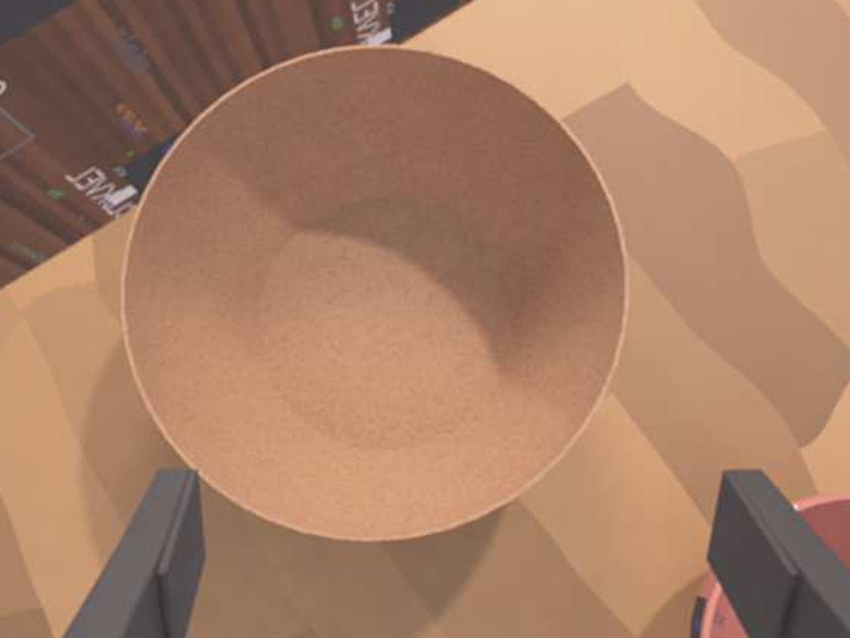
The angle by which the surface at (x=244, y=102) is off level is 87 deg.
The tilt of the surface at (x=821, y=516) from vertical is 25 deg.
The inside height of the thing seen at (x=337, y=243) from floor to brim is 7.9 cm.
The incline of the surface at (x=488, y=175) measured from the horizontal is 62 deg.
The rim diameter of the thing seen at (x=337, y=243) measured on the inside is 16.8 cm.
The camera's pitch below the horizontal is 79 deg.
